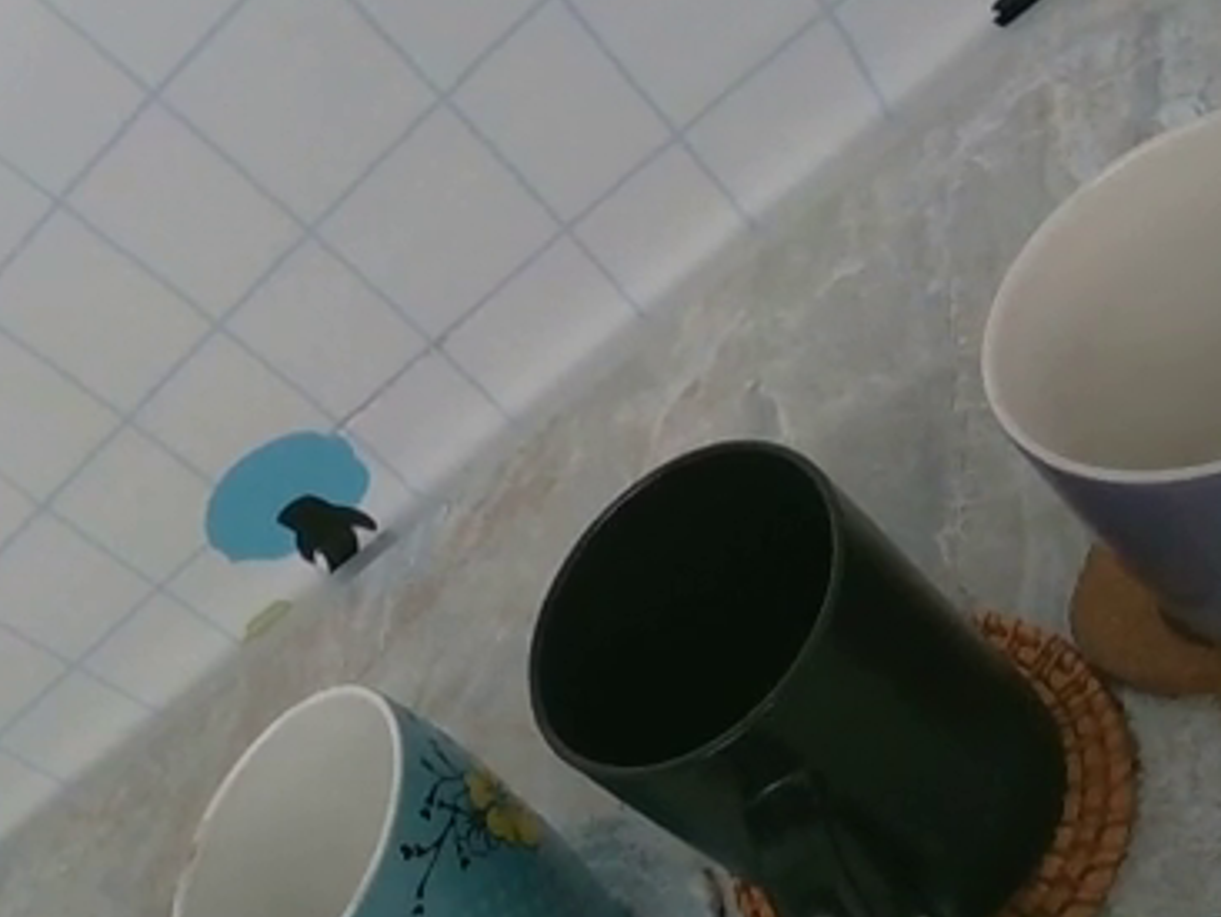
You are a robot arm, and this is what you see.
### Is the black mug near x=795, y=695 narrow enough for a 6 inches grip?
Yes

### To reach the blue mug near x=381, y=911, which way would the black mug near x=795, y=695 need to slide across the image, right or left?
Left

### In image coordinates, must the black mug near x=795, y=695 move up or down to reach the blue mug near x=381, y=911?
Down

